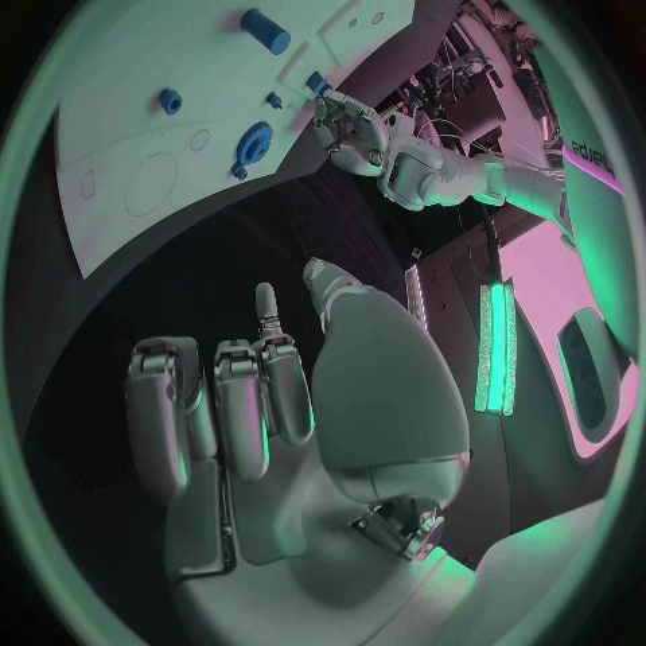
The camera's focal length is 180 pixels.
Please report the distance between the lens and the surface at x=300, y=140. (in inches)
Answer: about 14.1 in
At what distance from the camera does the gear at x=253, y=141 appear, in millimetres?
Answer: about 194 mm
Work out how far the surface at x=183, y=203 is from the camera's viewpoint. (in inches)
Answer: about 7.2 in
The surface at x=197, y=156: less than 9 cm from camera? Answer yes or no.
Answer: no
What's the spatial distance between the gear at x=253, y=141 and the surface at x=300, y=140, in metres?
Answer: about 0.230 m
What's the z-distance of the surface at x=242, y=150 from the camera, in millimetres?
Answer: about 191 mm
